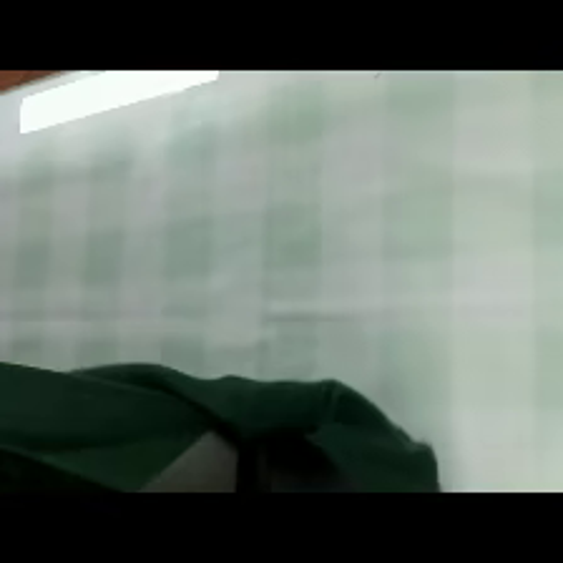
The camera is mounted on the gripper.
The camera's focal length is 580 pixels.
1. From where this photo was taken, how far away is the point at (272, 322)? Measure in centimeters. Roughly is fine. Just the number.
35
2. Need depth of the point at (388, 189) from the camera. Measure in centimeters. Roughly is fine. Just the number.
33
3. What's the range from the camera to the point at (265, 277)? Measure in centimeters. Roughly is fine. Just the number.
36
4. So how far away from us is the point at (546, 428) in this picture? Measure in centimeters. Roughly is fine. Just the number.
28
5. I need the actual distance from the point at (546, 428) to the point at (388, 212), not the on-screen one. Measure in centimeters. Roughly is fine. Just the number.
14
